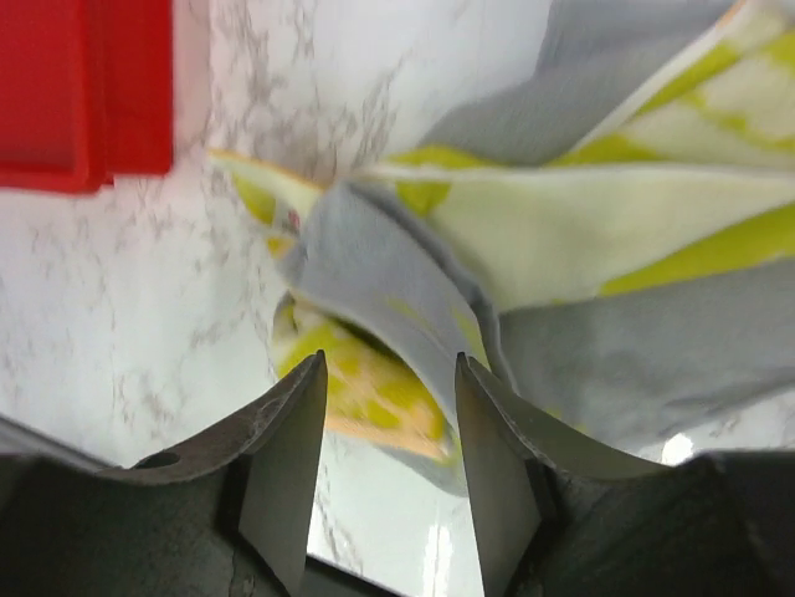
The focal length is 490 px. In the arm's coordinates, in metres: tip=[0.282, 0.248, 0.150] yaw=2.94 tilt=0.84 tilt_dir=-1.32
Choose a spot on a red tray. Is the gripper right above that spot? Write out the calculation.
Red tray: at (83, 62)
Going straight down, the gripper lands at: (468, 323)
Gap right in the image ~ -0.222 m
Gap up in the image ~ 0.139 m
Image right, in the arm's axes = (cos(yaw), sin(yaw)) = (cos(2.94), sin(2.94)) = (-0.980, 0.200)
Image up, in the arm's axes = (-sin(yaw), cos(yaw)) = (-0.200, -0.980)
Move = gap right * image right + gap up * image up = -0.222 * (-0.980, 0.200) + 0.139 * (-0.200, -0.980) = (0.190, -0.181) m
New position = tip + move = (0.282, 0.248) + (0.190, -0.181) = (0.472, 0.067) m
Distance to move = sqrt(0.190**2 + (-0.181)**2) = 0.262 m
Lined up (within 0.02 m)? 0.262 >= 0.02, so no
